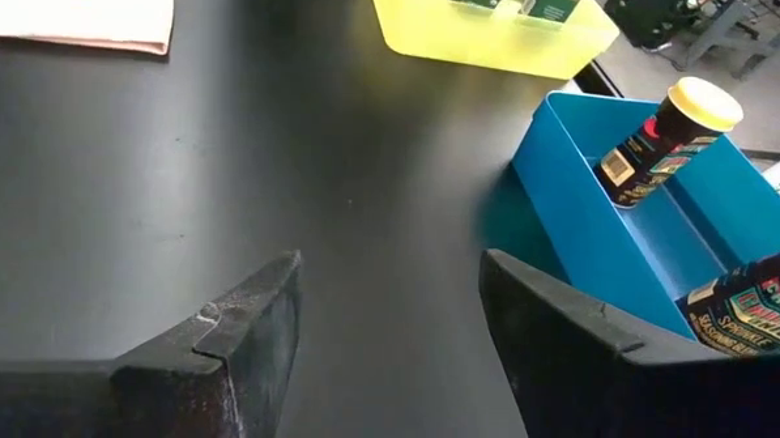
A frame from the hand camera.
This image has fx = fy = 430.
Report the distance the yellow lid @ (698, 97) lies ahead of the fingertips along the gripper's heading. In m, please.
Roughly 0.220 m
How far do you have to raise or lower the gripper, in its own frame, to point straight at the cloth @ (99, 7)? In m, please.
Up: 0.082 m
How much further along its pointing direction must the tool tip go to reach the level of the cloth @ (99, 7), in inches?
Roughly 10.9 in
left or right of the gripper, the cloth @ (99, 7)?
Left
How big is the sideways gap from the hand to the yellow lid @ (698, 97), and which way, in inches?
Right: 9.2 in
